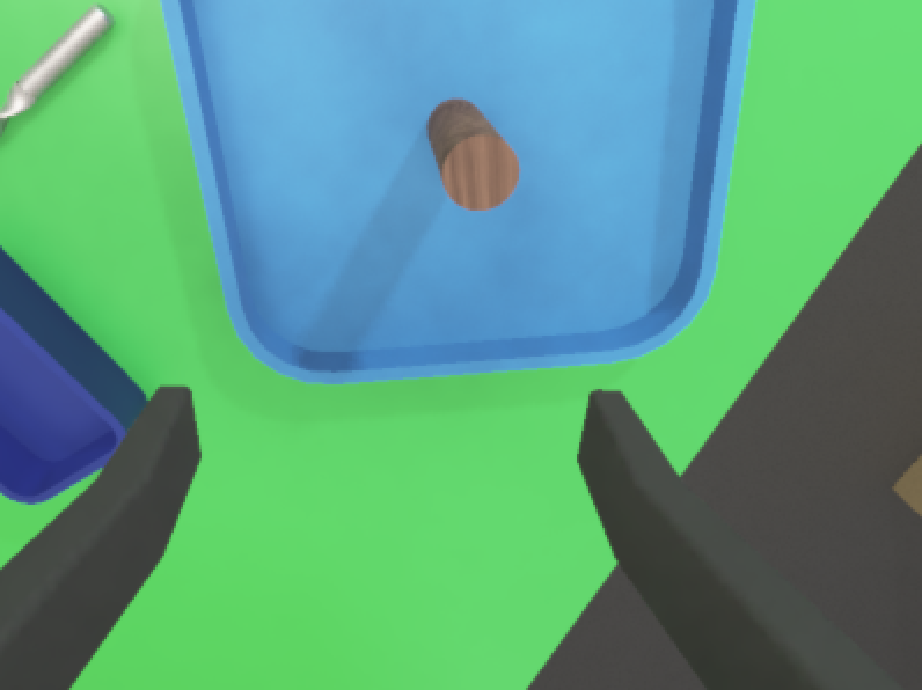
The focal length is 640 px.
### Straight-line distance, gripper fingertips to the cylinder? [cm] Digits only.
11.9

### Is the gripper going to be short of the drill bit even after moving 41 centimetres in the direction it points?
No.

### How far is the drill bit displaced sideways from the gripper fingers? [cm]
15.0 left

### Which one are the fingertips closer to: the tray at 501,21 or point 12,79?
tray at 501,21

